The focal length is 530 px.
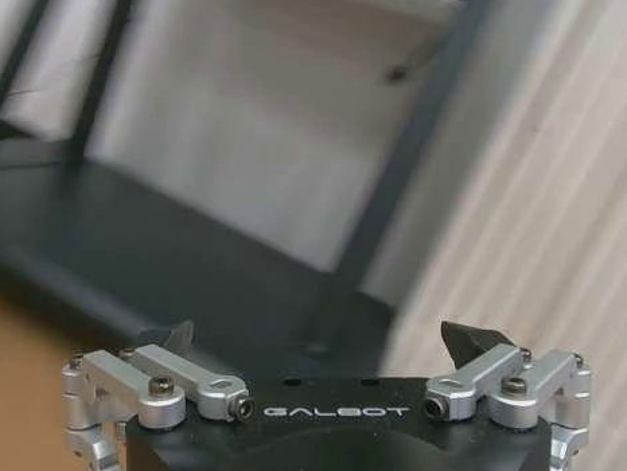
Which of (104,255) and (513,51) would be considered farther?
(513,51)

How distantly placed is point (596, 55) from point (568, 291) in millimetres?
310

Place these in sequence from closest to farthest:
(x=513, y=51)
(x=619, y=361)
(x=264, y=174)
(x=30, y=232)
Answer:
1. (x=30, y=232)
2. (x=619, y=361)
3. (x=513, y=51)
4. (x=264, y=174)

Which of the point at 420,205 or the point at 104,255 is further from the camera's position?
the point at 420,205

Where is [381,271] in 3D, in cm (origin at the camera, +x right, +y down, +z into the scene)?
(11.6, 6.0, 91.9)

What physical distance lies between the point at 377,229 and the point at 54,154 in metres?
0.585

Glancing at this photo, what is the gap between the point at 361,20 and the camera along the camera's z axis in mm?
865

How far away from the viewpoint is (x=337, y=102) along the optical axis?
2.938 ft

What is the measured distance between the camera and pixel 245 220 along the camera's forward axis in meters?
0.963

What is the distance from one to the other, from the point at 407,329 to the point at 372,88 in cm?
39.8

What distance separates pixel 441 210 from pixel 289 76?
35.0cm

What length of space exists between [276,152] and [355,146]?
144 millimetres

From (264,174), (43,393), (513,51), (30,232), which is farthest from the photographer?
(264,174)

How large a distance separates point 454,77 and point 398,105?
28.0cm

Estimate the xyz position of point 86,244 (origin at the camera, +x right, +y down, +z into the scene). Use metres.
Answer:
(-0.286, 0.011, 0.649)

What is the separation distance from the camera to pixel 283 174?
0.936m

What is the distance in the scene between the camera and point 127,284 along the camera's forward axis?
0.607 meters

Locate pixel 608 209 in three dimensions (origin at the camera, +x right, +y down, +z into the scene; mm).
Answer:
(388, -35, 702)

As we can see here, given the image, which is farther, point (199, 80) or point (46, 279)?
point (199, 80)

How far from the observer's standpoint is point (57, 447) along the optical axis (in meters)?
0.471

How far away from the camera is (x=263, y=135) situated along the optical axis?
0.935 meters

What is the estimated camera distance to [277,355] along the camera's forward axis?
0.582 m

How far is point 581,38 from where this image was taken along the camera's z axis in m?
0.663
